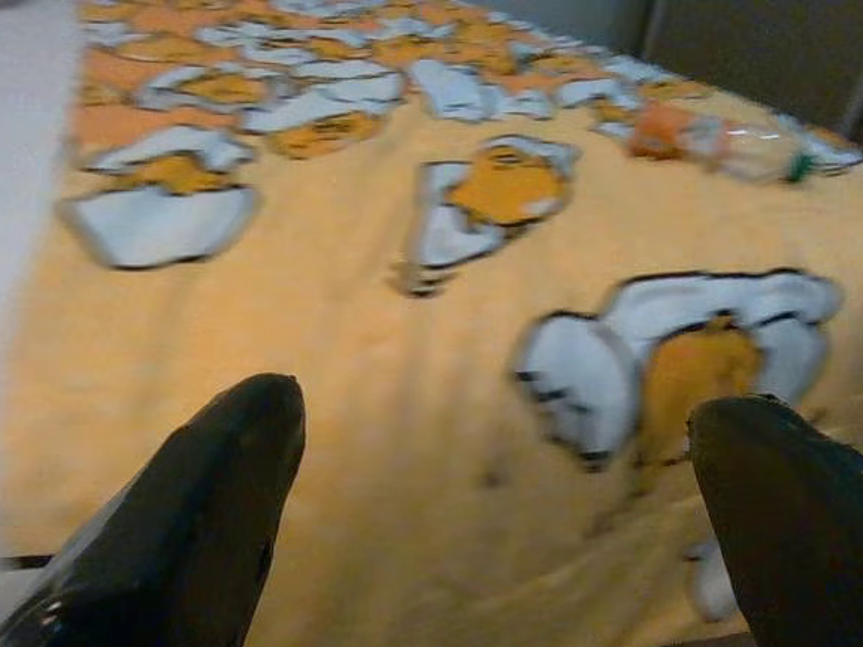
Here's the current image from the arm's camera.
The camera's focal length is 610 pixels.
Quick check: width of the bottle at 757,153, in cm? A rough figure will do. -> Around 5 cm, I'd say.
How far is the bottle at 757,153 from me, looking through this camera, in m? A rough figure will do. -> It's 0.61 m away.
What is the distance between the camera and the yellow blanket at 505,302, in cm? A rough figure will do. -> It's roughly 42 cm from the lens.
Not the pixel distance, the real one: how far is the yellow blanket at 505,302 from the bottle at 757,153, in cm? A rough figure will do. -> 37 cm or so.
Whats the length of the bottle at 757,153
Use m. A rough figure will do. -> 0.18 m.
